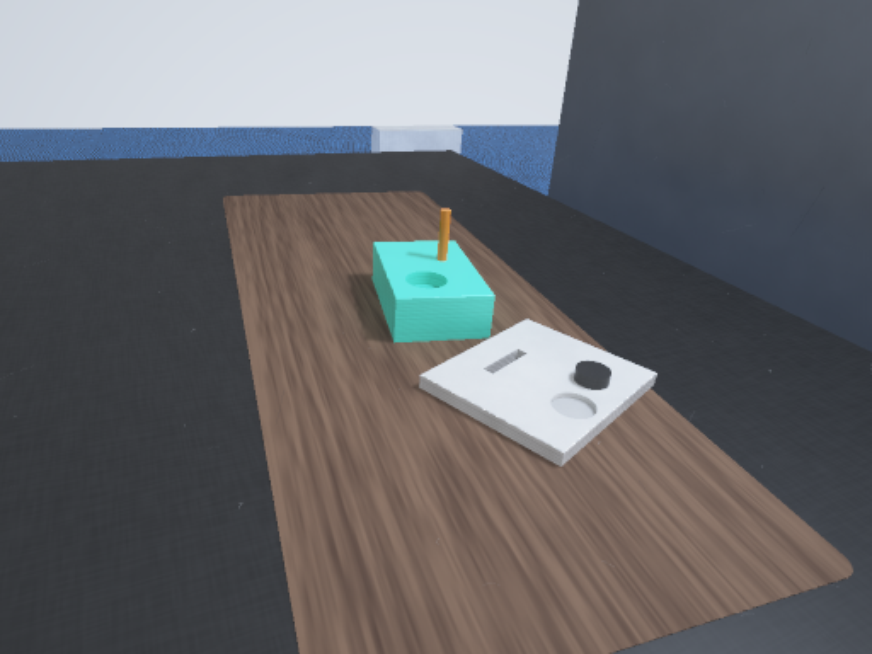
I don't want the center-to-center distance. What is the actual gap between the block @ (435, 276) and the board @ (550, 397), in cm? 1
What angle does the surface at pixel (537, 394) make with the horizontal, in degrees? 0
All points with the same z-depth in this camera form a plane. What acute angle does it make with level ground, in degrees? 63
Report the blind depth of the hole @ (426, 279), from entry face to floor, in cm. 1
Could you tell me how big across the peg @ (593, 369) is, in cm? 2
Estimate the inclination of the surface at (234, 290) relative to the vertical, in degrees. 88
